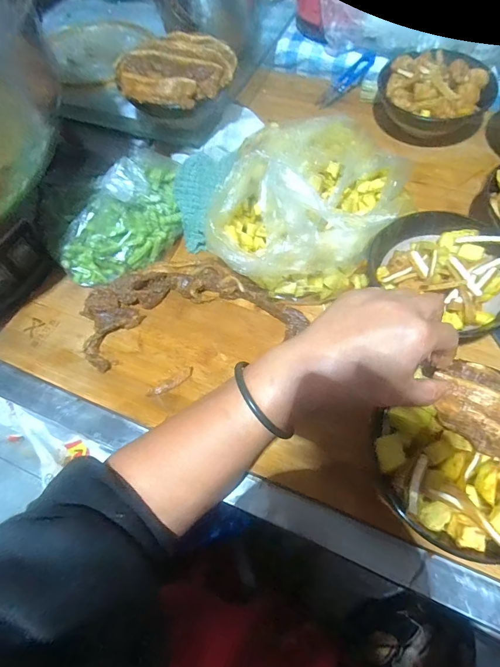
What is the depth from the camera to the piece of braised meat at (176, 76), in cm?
42.2
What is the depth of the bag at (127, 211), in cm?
41.7
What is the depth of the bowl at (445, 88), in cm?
49.5
